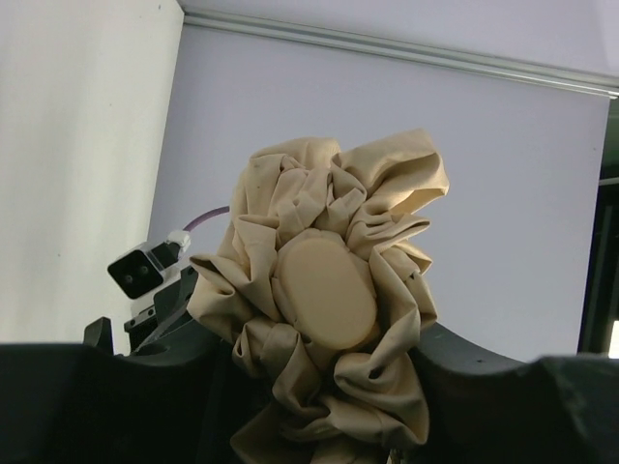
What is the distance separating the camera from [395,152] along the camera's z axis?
9.7 cm

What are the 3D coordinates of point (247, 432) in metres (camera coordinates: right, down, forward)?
(-0.016, 0.046, 0.086)

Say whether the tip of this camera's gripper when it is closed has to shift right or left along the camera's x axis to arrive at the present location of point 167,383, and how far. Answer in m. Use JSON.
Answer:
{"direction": "left", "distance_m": 0.019}

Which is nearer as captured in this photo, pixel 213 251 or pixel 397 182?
pixel 397 182

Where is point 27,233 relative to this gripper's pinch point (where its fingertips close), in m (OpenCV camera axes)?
(-0.326, -0.018, 0.274)

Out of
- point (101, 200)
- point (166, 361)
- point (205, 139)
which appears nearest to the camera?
point (166, 361)

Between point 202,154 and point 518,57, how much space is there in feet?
2.318

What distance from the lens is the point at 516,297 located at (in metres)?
0.822

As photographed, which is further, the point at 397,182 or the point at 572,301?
the point at 572,301

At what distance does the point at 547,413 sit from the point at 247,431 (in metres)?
0.072

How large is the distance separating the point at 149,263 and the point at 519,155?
31.02 inches

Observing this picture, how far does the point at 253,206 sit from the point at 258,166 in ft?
0.036

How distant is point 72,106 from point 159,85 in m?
0.250

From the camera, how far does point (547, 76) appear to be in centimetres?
80.5

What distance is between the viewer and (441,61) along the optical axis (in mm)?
803

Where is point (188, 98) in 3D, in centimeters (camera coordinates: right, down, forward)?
(-27.1, -28.8, 80.4)

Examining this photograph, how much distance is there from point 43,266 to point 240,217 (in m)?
0.478

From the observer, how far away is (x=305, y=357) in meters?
0.082

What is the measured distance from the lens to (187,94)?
31.65 inches

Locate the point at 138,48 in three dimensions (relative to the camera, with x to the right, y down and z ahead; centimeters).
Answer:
(-28.0, -29.3, 59.6)

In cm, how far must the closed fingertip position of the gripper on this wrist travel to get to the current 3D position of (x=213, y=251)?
69.4

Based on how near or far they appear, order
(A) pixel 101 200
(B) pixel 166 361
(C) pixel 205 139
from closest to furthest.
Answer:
1. (B) pixel 166 361
2. (A) pixel 101 200
3. (C) pixel 205 139

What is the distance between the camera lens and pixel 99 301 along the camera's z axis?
1.965 ft

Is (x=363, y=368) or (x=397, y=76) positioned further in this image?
(x=397, y=76)

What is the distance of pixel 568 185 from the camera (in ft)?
2.696

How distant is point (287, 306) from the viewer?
0.084 meters

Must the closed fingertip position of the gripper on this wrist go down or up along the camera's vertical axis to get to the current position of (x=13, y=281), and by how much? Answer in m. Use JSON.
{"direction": "down", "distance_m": 0.035}
